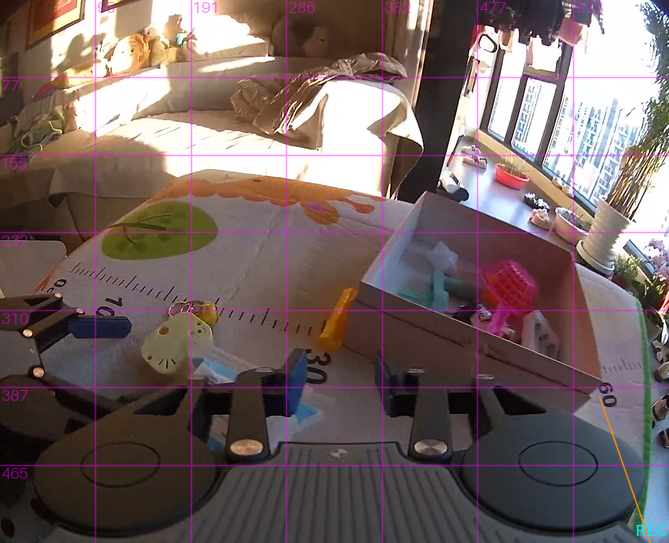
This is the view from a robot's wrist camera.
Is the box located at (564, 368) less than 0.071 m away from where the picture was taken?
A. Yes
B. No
B
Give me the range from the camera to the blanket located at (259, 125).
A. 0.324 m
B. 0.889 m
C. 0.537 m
B
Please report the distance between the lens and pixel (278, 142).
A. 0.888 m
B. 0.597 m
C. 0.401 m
A
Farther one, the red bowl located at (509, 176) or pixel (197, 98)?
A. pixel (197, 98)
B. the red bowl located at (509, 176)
B
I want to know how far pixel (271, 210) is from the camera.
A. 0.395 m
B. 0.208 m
A
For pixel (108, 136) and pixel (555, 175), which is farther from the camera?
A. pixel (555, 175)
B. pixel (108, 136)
A
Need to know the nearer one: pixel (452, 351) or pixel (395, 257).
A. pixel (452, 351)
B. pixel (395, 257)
A
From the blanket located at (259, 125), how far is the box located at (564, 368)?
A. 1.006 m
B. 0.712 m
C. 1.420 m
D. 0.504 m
A
